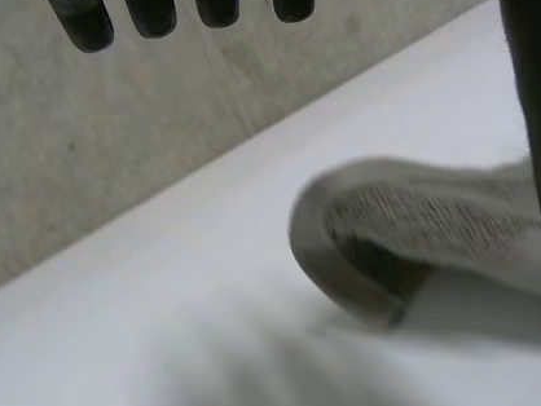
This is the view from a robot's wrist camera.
Q: How far off is point (130, 216) from whoever took this picture? Report lengths in mm. Answer in a sentence.
A: Point (130, 216) appears at a camera distance of 614mm.
Q: What's the distance to point (364, 35) from the camera position? Report lengths in mm. Answer in a sentence.
A: The camera's distance to point (364, 35) comes out to 740mm.
Q: Guess how far point (14, 182) is from the lens. Report lengths in mm. Answer in a sentence.
A: The camera's distance to point (14, 182) comes out to 588mm.
